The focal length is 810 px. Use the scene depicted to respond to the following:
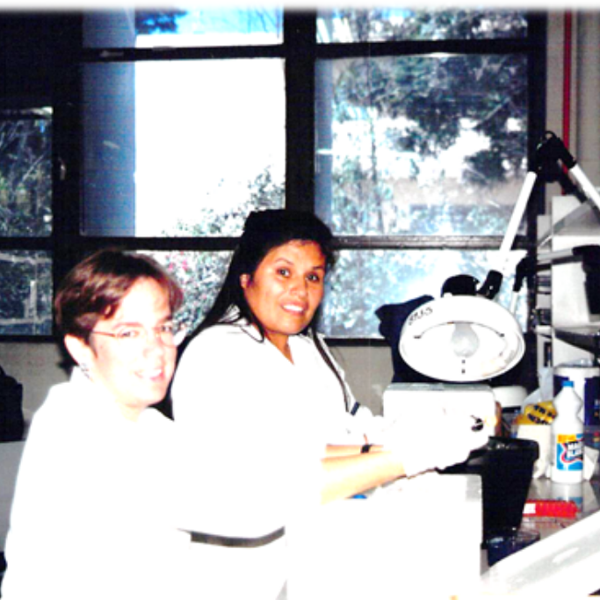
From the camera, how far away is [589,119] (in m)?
3.37

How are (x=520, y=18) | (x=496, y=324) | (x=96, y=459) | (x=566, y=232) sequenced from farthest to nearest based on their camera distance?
(x=520, y=18), (x=566, y=232), (x=496, y=324), (x=96, y=459)

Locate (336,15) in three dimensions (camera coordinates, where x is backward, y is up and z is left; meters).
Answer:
(-3.66, 1.28, -0.16)

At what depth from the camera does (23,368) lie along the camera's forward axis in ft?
12.4

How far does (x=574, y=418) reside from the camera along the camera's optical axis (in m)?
1.83

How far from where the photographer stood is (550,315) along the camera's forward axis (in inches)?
112

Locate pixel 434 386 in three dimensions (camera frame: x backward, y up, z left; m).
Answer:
(-1.54, -0.16, -0.25)

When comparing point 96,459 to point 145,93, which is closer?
point 96,459

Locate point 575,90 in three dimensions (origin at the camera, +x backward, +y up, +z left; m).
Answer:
(-3.39, 0.87, -1.15)

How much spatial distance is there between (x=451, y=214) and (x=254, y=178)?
0.91 metres

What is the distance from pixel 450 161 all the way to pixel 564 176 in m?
0.50

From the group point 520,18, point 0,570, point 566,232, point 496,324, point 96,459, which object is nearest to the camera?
point 96,459

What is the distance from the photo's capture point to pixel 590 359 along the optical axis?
2.48 meters

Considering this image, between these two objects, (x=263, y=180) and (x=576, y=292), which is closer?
(x=576, y=292)

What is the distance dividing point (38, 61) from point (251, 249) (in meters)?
2.50

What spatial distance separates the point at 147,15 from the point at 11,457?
91.9 inches

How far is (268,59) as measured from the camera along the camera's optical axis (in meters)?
3.68

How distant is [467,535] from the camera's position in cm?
111

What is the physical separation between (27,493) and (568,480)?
4.29ft

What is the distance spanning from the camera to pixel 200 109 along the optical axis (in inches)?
148

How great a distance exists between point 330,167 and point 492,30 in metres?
0.92

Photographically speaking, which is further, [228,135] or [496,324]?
[228,135]

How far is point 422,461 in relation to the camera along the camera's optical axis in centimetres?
121
